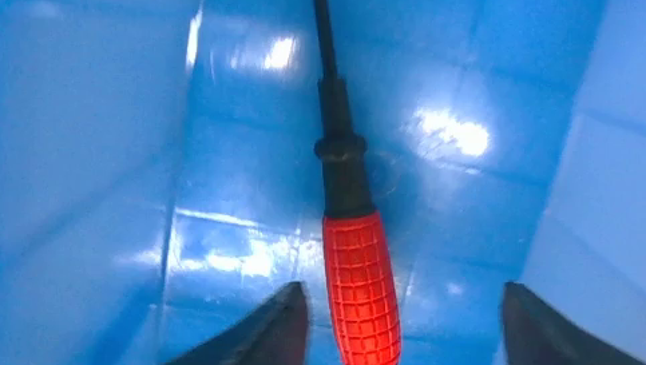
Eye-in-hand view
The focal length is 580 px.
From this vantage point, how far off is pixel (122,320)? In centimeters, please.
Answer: Its depth is about 16.6 cm.
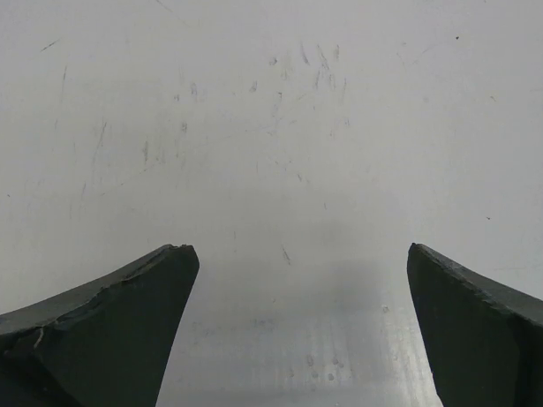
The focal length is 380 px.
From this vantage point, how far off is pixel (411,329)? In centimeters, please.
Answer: Its depth is about 20.8 cm.
